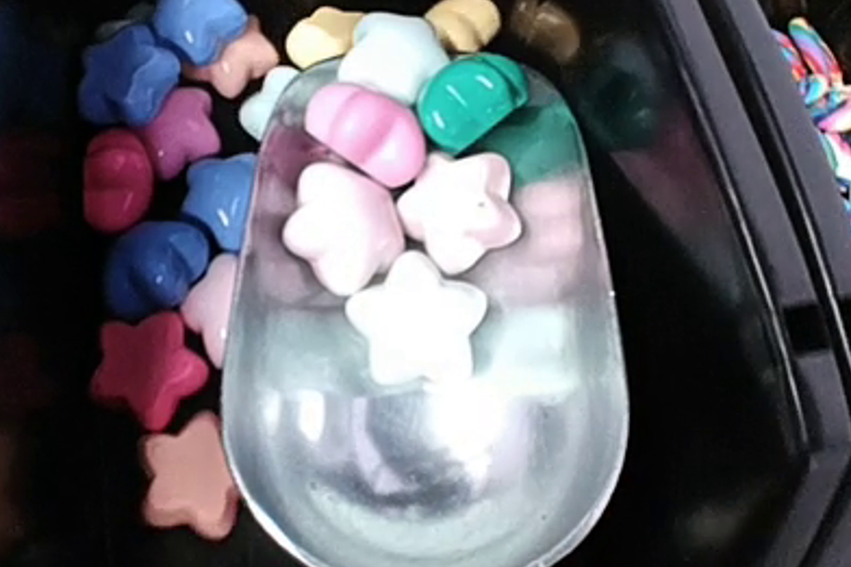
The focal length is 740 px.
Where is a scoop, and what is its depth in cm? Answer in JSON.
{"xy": [428, 496], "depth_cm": 10.1}
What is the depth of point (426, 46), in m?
0.15
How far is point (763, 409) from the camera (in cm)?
8.9
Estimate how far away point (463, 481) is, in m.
0.10
